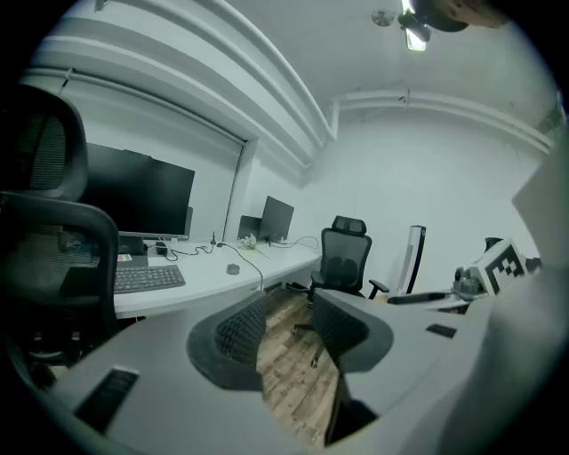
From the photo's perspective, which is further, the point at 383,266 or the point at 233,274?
the point at 383,266

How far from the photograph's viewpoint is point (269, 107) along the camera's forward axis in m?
1.06

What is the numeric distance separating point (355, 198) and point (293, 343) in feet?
5.83

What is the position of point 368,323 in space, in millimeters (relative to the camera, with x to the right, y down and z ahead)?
(42, 50, 53)

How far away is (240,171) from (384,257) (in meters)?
1.93

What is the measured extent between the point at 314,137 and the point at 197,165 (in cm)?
123.1

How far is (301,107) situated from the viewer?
146.9 cm

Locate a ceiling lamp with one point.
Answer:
[414,31]

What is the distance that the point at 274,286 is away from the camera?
1833 mm

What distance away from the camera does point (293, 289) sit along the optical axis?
75.84 inches

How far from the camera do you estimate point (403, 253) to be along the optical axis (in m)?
1.30

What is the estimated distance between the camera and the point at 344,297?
0.09m

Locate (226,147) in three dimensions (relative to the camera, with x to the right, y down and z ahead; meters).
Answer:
(-0.584, -0.771, 1.132)

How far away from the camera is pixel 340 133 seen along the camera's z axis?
1772 mm

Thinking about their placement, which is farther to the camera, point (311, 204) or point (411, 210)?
point (311, 204)

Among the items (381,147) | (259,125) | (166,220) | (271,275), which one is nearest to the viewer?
(166,220)

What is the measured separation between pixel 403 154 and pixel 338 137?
97.7cm

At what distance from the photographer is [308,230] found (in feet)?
6.43
